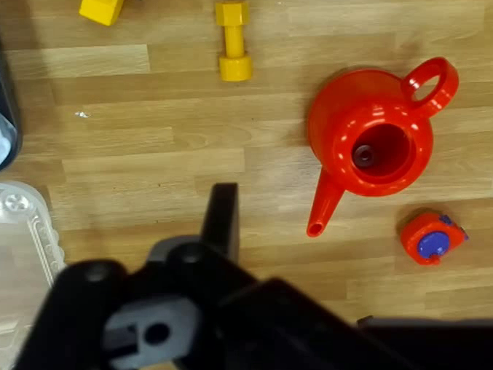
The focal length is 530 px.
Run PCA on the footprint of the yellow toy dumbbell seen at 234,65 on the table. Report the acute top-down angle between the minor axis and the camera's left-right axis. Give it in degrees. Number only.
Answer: 0
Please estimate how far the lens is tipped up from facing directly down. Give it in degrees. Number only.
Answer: 28
